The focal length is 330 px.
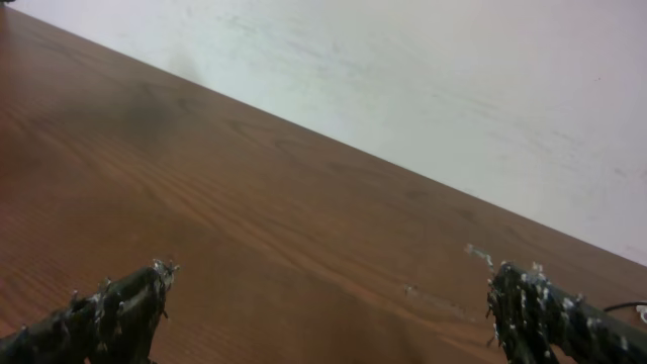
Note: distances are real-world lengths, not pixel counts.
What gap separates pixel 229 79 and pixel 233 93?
1.12 inches

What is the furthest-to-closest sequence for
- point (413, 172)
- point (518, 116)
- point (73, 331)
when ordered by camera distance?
1. point (413, 172)
2. point (518, 116)
3. point (73, 331)

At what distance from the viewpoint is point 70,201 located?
32.9 centimetres

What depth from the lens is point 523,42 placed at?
18.96 inches

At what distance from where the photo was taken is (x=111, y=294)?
3.01 inches

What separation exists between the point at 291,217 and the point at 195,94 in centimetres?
38.7

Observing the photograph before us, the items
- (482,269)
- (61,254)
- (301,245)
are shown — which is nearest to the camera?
(61,254)

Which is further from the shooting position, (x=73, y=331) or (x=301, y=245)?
(x=301, y=245)

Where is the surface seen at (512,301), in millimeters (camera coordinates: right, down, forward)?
(50, 31, 84)

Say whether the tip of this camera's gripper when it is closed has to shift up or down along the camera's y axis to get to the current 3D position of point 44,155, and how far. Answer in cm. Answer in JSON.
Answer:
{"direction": "up", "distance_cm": 6.4}

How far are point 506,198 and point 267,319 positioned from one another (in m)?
0.491

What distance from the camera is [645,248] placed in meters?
0.539

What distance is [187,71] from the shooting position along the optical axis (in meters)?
0.694

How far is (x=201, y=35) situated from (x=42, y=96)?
0.291 metres

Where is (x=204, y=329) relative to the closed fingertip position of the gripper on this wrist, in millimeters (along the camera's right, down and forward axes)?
(-91, 82, 162)

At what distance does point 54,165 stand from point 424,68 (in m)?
0.530

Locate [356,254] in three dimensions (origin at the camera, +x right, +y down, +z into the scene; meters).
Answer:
(0.041, 0.085, 0.379)

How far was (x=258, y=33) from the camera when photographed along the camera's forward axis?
0.610 m

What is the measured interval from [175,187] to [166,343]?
199 millimetres

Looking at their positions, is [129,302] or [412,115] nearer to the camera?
[129,302]

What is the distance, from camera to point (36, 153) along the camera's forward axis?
0.377m

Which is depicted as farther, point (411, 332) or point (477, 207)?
point (477, 207)

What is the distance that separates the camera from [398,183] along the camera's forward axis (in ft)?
1.831

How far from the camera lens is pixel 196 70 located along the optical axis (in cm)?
68.6

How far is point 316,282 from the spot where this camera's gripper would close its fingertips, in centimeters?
24.3

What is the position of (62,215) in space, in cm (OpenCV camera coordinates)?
(-24.8, 3.4, 31.2)

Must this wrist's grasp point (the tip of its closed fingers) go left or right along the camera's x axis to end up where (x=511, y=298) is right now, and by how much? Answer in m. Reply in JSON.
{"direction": "right", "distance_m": 0.050}
